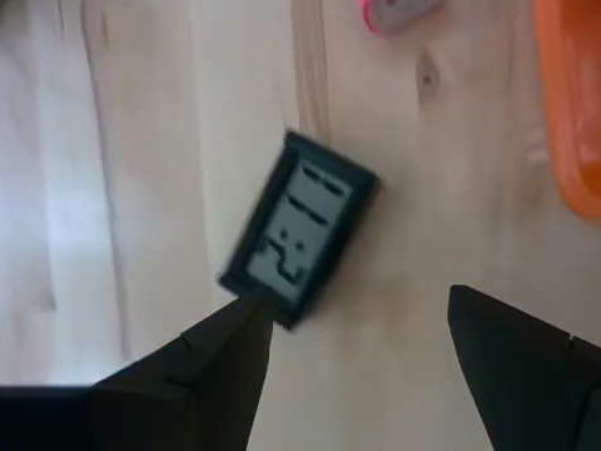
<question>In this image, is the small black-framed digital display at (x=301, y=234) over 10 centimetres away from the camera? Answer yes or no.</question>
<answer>yes</answer>
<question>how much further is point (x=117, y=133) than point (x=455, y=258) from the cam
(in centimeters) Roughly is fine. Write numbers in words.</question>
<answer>five centimetres</answer>
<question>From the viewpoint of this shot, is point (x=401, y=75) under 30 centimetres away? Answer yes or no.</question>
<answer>yes</answer>
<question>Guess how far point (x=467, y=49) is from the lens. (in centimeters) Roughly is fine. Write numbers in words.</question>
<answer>thirteen centimetres</answer>
